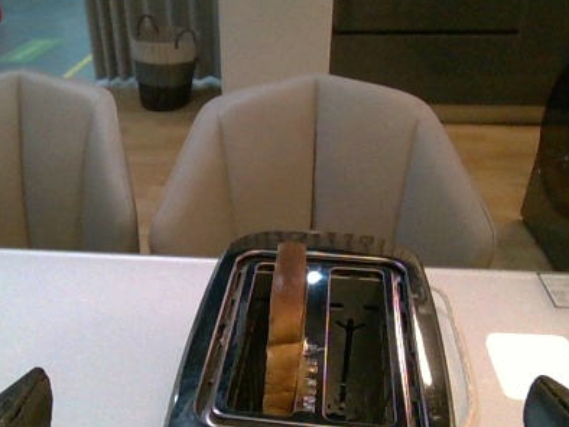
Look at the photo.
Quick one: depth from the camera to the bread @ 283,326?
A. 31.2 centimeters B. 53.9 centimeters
A
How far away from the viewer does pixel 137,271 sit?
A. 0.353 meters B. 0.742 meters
B
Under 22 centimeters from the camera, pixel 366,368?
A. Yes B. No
B
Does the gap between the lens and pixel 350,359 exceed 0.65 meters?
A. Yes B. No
B
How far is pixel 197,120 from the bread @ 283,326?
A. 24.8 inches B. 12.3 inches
A
